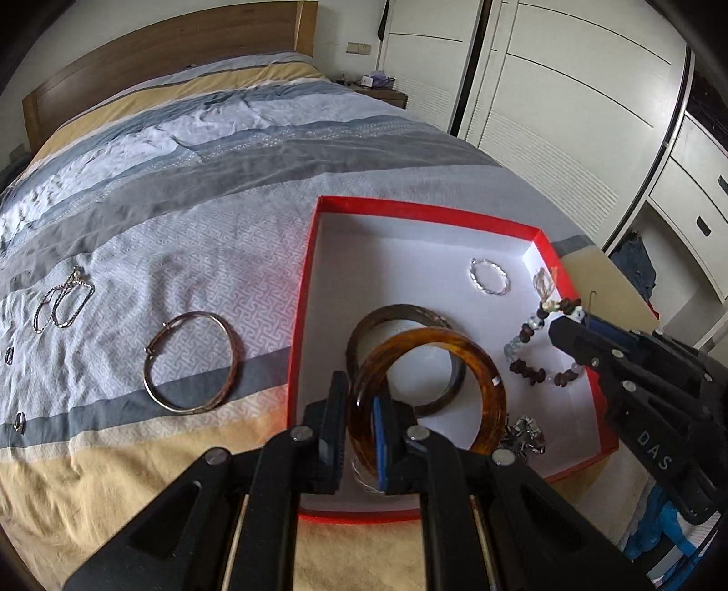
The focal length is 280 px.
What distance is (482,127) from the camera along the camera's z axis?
1008 millimetres

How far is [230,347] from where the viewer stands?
16.0cm

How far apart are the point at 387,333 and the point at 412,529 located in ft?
0.397

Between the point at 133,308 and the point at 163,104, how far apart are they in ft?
3.500

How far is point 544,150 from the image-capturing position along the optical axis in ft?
2.561

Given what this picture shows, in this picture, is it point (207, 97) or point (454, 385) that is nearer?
point (454, 385)

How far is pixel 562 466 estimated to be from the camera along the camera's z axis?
130 mm

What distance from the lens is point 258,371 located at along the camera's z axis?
0.153 metres

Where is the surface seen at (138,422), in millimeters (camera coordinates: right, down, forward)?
(-134, 71, 117)

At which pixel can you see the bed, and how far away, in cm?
(182, 150), 34.0 cm

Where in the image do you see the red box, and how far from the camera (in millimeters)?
(310, 255), 170 millimeters

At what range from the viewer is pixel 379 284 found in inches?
7.95

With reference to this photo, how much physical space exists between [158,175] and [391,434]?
42.1 cm

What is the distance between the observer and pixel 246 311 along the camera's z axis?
175 millimetres

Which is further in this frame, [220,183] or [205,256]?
[220,183]

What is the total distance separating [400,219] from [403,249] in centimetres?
2.5

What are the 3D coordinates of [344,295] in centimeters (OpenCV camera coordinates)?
(-1.1, -0.7, 19.2)

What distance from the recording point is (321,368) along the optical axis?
0.519 ft

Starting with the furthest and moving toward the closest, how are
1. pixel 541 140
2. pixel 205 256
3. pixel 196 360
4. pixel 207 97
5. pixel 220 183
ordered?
pixel 541 140 > pixel 207 97 > pixel 220 183 > pixel 205 256 > pixel 196 360
